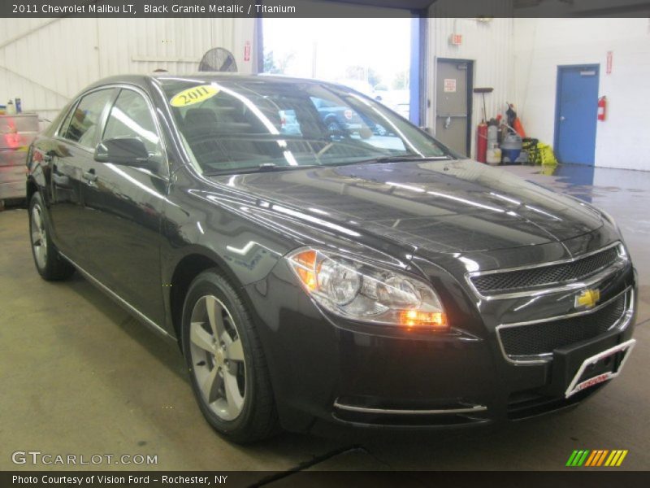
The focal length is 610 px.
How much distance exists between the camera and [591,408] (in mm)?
2553

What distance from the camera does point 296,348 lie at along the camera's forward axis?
1848 mm

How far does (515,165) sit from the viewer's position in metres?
12.9

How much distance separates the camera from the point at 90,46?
8.65 meters

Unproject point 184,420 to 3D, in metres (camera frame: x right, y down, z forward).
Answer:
(-0.56, 0.71, 2.46)

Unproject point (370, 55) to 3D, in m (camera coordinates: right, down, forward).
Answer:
(0.95, -3.87, 12.55)

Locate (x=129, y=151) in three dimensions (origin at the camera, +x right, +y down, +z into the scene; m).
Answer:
(-0.83, -0.39, 2.58)

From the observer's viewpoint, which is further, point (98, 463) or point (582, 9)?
point (582, 9)

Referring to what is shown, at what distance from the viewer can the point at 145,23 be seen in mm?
8969

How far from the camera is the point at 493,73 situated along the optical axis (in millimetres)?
13547

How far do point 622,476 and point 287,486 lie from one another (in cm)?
115

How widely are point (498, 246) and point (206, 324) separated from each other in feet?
3.70

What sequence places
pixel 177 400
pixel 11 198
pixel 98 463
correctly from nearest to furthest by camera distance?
pixel 98 463, pixel 177 400, pixel 11 198

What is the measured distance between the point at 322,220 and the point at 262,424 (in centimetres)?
72

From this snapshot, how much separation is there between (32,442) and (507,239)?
6.20 feet

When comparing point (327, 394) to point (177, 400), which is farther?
point (177, 400)

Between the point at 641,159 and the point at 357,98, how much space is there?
10120 mm

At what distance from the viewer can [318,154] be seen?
9.14 ft

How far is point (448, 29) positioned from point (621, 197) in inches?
233

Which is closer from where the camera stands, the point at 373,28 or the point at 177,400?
the point at 177,400

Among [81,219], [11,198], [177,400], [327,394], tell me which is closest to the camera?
[327,394]

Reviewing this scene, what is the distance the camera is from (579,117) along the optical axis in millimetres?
12656

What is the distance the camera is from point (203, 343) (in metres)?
2.32
